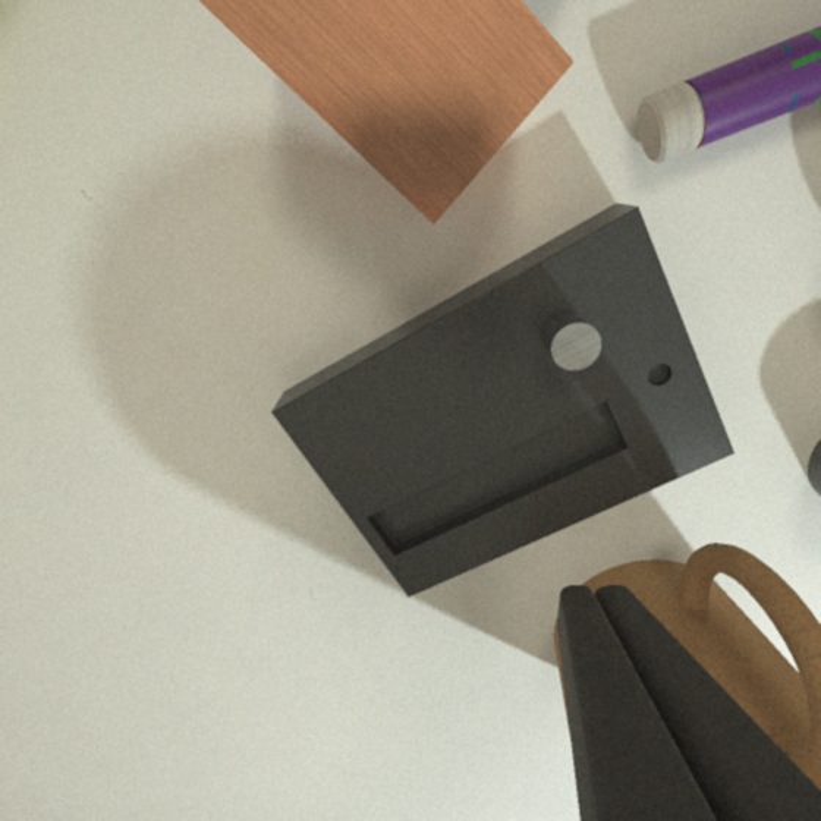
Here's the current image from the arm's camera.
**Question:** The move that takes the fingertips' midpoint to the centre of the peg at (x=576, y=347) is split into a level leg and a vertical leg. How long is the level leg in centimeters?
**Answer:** 3.3 cm

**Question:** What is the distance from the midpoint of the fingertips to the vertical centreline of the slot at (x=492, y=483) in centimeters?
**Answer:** 2.5 cm

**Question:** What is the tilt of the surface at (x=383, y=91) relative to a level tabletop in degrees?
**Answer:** 0°

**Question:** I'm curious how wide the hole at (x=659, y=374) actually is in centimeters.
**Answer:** 0.8 cm

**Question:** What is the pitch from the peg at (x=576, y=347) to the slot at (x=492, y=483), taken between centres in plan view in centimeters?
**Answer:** 5.8 cm

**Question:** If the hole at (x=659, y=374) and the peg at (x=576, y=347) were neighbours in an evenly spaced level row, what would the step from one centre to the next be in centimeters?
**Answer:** 3.5 cm

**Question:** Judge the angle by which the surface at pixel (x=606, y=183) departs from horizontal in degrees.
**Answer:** 0°

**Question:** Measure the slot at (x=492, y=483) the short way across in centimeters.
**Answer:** 2.0 cm

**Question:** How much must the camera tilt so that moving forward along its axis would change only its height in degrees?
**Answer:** 24°

